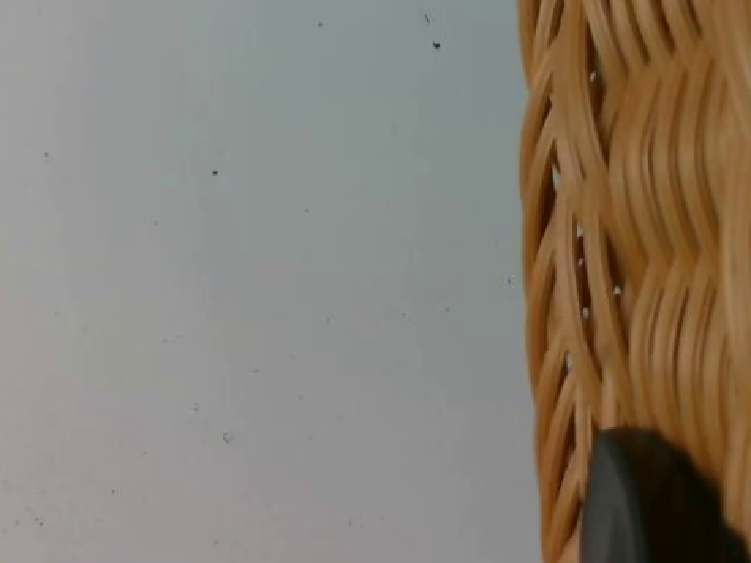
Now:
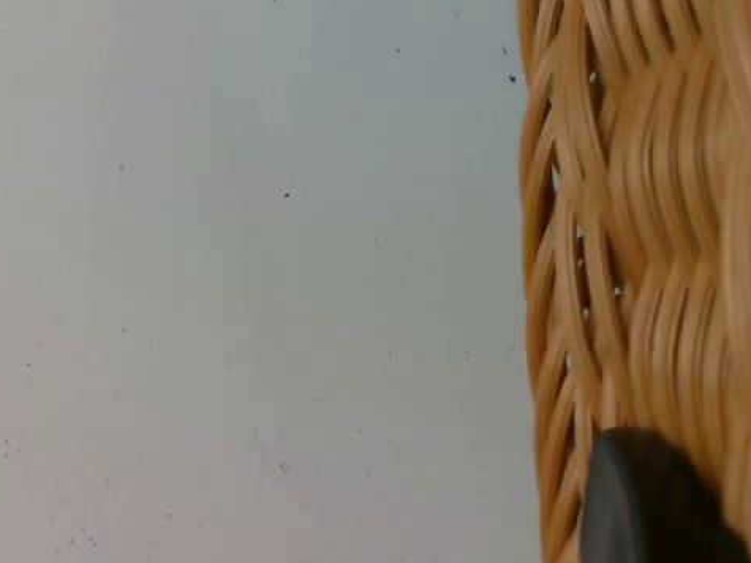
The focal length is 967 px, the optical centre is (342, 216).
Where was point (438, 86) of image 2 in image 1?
[377, 65]
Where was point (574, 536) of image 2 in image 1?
on the gripper
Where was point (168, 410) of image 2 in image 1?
[111, 392]
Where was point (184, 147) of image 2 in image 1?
[121, 134]
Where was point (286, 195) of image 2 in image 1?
[226, 177]
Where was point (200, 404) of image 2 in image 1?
[143, 385]
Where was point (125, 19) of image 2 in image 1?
[58, 10]
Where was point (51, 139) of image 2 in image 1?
out of view
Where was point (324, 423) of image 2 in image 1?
[269, 399]
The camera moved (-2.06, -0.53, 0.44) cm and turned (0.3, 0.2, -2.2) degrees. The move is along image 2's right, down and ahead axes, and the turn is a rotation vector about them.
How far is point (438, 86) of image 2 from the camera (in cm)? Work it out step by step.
Same point in image 1: (377, 65)
Lens distortion: small
Without the rotation = (377, 65) rotated by (-0.3, -0.2, 2.2) degrees = (379, 72)
Disparity in x = 379 - 438 = -59 px
Pixels from centre = 379 - 342 = 37 px
Depth = (focal length × move right - pixels from centre × move ahead) / disparity = (967 × (-2.06) - 37 × 0.44) / (-59) = (-1992.02 - 16.28) / (-59) = -2008.3 / (-59) = 34.0 cm
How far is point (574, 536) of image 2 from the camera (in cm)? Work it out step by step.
Same point in image 1: it moves with the camera, so can't triangulate
Estimated depth ≈ 12.8 cm
